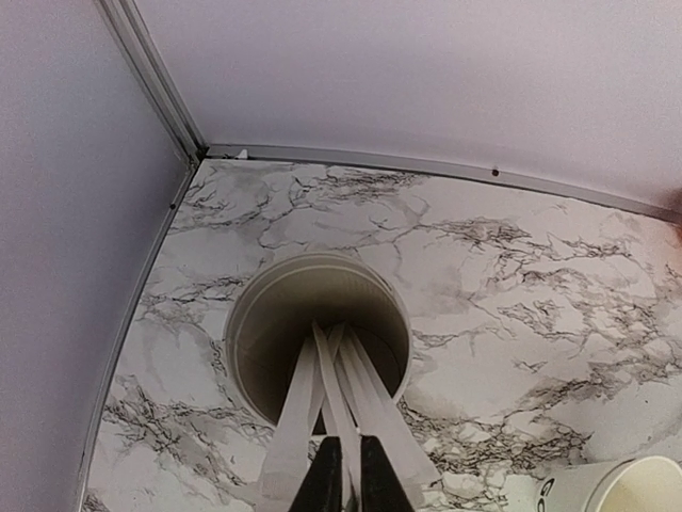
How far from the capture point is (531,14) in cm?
24.3

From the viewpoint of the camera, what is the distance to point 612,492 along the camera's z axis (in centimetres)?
14.9

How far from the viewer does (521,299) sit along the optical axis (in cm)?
33.9

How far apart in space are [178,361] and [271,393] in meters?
0.190

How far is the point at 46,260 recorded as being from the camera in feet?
0.953

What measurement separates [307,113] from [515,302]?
1.070 ft

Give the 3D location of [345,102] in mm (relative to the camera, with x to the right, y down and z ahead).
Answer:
(-2, -187, 395)

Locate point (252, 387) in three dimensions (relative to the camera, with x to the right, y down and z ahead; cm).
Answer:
(-5.5, 7.1, 19.3)

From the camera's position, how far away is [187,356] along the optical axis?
34.5 centimetres

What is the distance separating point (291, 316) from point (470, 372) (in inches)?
7.05

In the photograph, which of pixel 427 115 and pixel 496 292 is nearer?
pixel 496 292

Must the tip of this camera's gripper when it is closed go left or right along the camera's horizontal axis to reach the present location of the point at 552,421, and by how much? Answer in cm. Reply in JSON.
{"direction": "right", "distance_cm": 19.3}

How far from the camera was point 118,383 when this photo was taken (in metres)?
0.336

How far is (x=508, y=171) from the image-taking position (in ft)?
1.391

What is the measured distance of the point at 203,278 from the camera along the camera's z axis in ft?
1.267

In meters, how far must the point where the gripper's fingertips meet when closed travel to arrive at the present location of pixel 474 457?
0.247

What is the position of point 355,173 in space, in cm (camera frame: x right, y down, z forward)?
(1.0, -10.9, 43.1)

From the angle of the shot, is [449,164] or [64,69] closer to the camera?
[64,69]

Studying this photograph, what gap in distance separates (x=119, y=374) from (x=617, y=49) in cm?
62.4

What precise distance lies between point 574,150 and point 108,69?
56.7 cm

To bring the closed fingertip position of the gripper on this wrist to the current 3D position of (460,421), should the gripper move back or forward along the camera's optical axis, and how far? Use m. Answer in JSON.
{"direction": "forward", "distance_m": 0.201}

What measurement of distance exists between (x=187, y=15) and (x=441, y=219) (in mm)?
372

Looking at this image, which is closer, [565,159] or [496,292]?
[496,292]

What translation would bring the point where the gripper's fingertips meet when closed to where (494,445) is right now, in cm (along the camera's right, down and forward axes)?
(13.3, 11.2, 18.6)

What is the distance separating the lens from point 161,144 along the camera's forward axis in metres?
0.445
